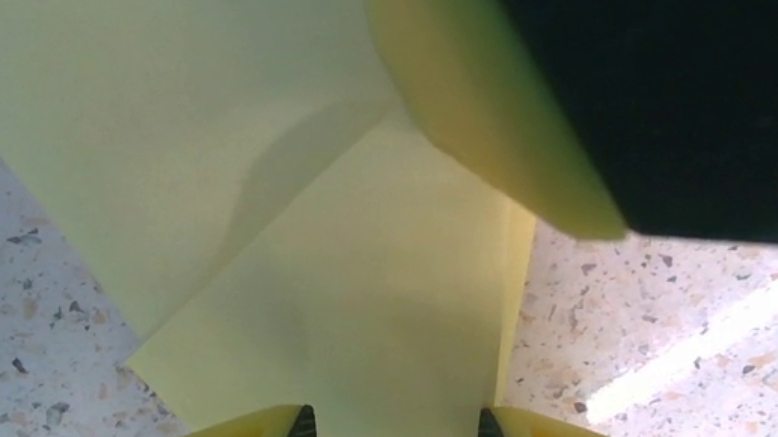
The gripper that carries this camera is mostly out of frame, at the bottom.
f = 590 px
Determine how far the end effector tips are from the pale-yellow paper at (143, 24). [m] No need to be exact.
Roughly 0.08 meters.
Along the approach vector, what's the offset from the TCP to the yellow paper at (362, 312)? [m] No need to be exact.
Roughly 0.02 meters.
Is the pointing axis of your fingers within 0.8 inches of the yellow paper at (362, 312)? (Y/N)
Y.
